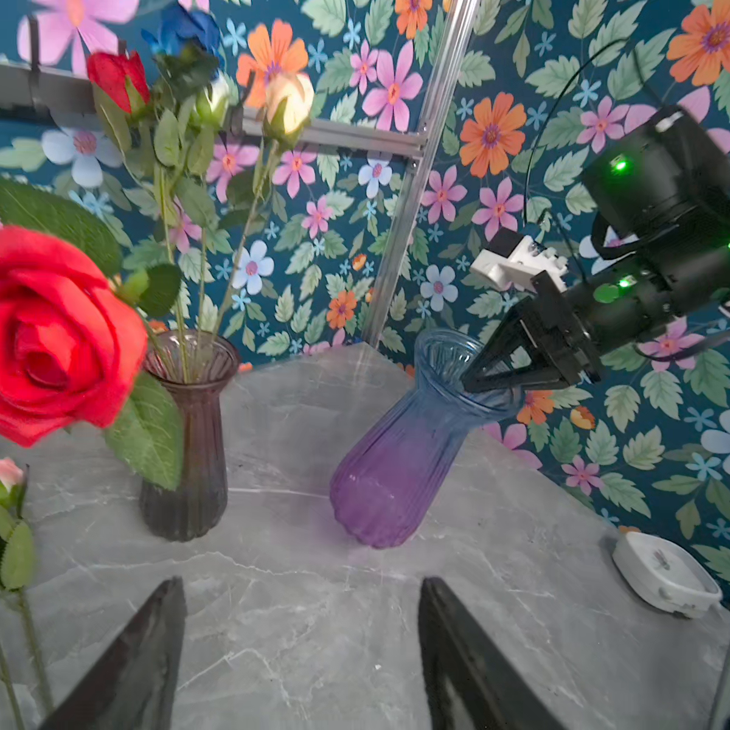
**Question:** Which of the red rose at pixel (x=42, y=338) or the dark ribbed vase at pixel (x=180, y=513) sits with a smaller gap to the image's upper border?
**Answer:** the red rose

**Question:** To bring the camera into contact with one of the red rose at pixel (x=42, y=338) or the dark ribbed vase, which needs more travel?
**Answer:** the dark ribbed vase

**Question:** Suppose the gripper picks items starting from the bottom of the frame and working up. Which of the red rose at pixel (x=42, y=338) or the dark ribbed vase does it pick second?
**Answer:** the red rose

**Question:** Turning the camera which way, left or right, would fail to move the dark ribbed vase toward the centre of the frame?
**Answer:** right

